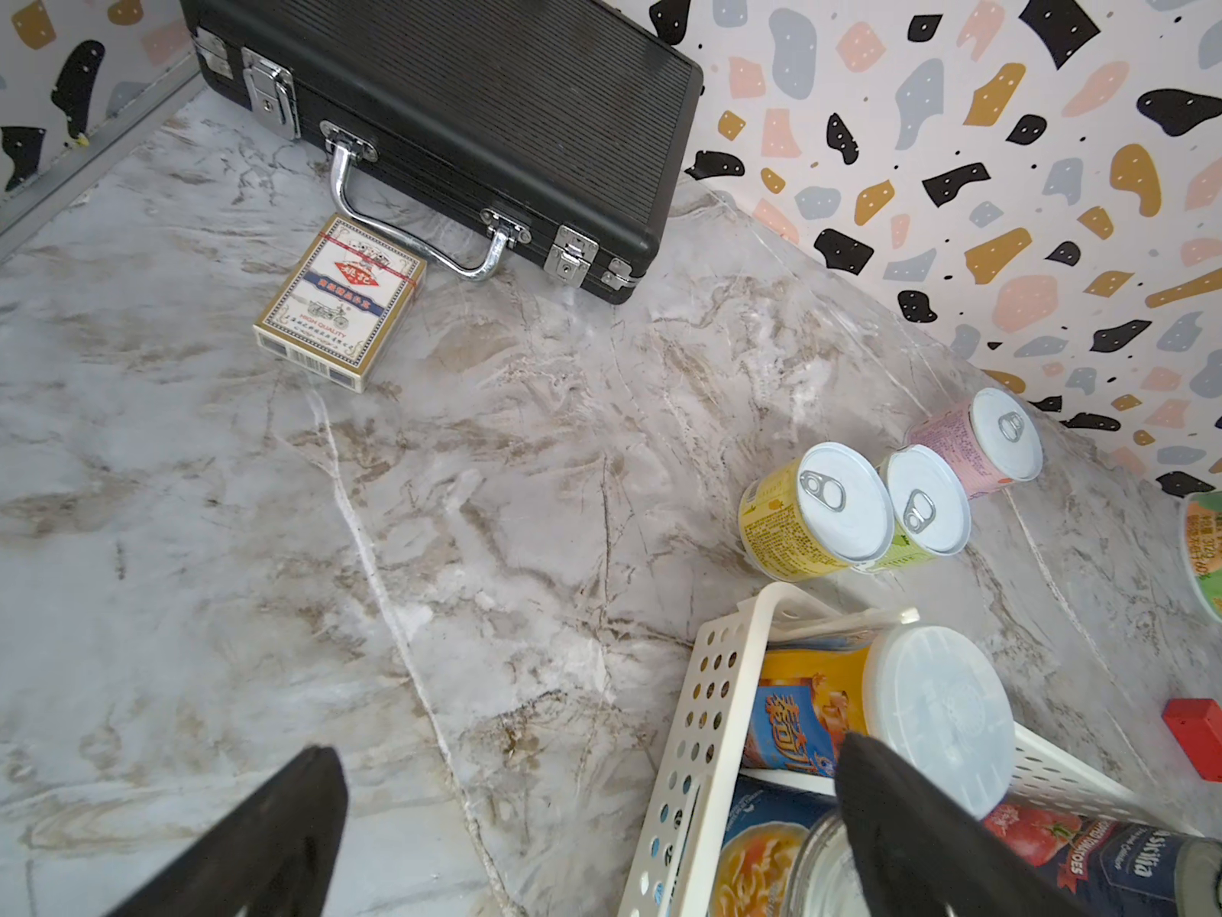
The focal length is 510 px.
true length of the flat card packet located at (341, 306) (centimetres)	9.0
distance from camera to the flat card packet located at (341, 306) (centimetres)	29.1
